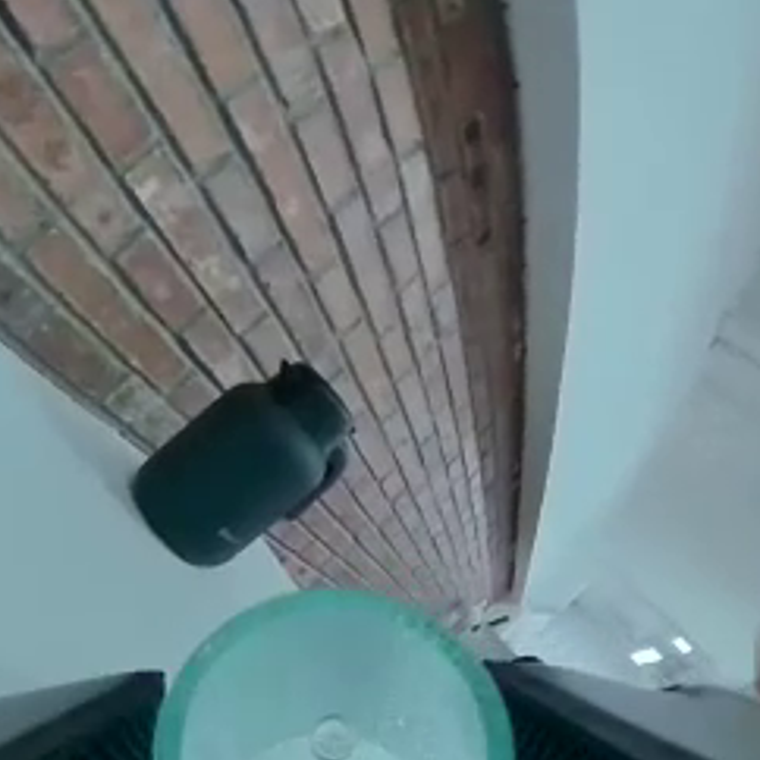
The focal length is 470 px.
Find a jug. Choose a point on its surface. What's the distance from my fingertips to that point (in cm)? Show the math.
Where the fingertips would meet: at (361, 668), depth ~ 11.0 cm
Jug: at (233, 460), depth ~ 42.5 cm
Forward = object depth - fingertip depth = 42.5 - 11.0 = 31.5 cm
Right of the fingertips ~ -9.5 cm
Down from the fingertips ~ -4.5 cm
Distance = sqrt(forward**2 + right**2 + down**2) = sqrt(31.5**2 + (-9.5)**2 + (-4.5)**2) = 33.2 cm
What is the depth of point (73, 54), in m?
0.29
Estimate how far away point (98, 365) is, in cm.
48.0
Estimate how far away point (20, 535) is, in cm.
24.3
